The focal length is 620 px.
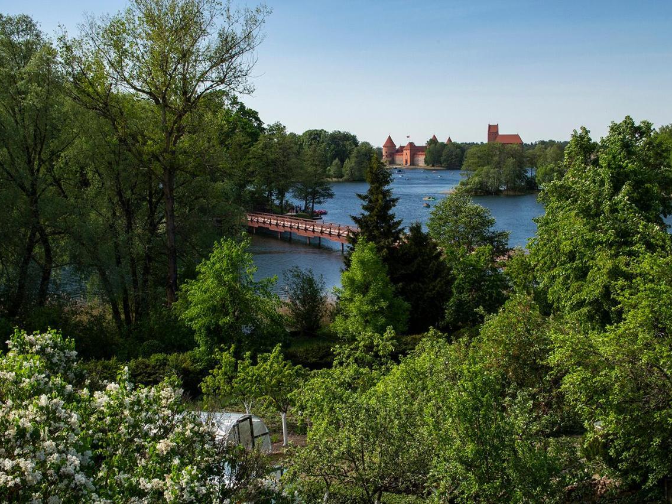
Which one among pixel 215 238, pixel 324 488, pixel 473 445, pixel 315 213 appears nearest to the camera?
pixel 473 445

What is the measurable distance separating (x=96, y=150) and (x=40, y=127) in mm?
2230

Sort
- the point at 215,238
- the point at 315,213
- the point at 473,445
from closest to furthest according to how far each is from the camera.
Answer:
the point at 473,445, the point at 215,238, the point at 315,213

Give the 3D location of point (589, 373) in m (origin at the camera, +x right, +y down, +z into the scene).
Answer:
(4.72, 2.26, 11.42)

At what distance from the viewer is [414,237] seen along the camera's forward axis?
1184 inches

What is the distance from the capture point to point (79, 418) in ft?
24.3

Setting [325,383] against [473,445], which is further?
[325,383]

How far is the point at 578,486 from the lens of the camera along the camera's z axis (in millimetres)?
12055

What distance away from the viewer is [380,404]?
10763 mm

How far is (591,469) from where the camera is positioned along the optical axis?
38.3 feet

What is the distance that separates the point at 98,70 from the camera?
25.4 meters

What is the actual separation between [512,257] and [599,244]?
10.5 metres

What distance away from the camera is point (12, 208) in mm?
22222

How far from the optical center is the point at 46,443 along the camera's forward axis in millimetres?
6223

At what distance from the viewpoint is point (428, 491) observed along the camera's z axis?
12.5 metres

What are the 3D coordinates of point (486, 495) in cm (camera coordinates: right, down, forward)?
(230, 372, 938)

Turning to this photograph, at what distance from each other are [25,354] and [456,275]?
2228 centimetres

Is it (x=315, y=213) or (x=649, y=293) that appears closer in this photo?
(x=649, y=293)

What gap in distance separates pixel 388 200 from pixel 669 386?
20742 mm

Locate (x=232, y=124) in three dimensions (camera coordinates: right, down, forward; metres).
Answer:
(-8.28, -10.18, 49.57)

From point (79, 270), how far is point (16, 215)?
9.61 ft

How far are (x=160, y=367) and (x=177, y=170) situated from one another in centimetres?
1023

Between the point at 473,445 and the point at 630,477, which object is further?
the point at 630,477
